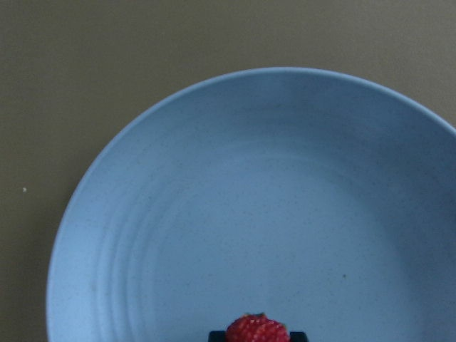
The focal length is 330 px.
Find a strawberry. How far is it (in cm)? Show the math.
Position in the image: (251, 328)
Endpoints: (227, 327), (286, 327)
Span in the image = 286 − 227 = 59 px
Physical span ≈ 2.2 cm
Depth = focal length × physical span / span in the image = 330 × 2.2 / 59 = 12.3 cm
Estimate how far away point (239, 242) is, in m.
0.176
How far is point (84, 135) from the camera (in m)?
0.200
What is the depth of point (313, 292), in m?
0.168
